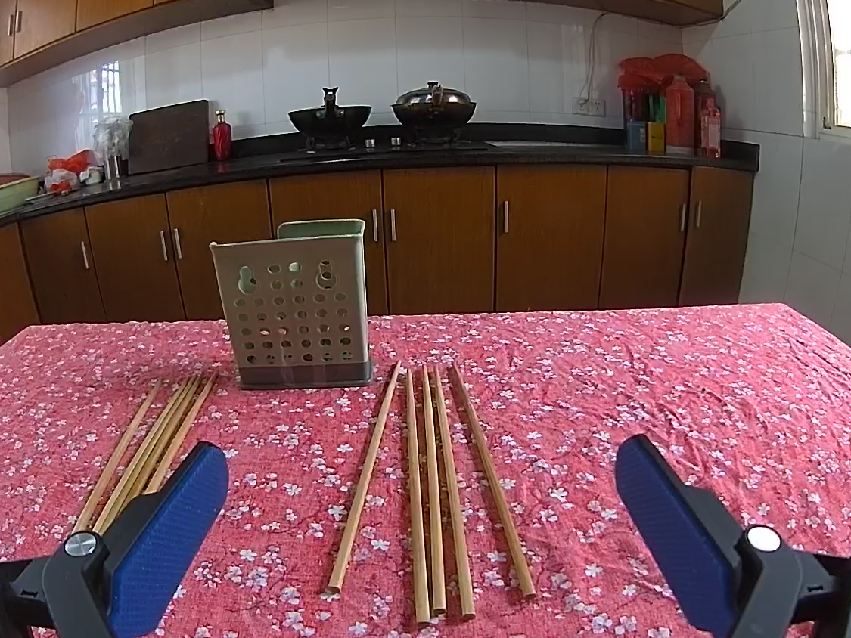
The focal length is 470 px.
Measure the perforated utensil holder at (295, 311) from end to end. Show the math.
Real span ~ 15.5 cm
Edges: (286, 223), (296, 387)
Apparent span = sqrt((296 - 286)**2 + (387 - 223)**2) = 164 px
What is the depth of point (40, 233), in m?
1.392
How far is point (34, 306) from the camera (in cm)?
147.4
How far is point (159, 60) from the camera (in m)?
1.709
